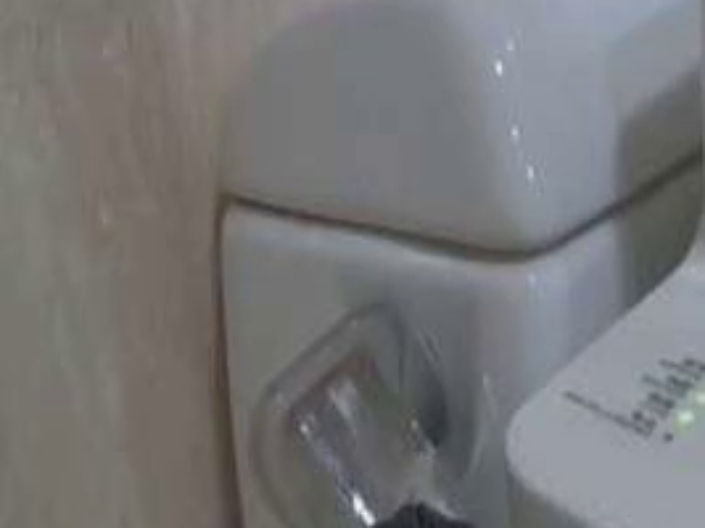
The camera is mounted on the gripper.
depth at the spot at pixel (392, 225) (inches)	11.0
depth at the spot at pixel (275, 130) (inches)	11.9
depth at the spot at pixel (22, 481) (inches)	11.0
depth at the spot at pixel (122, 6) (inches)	11.6
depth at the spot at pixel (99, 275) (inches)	11.6
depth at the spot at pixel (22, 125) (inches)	10.7
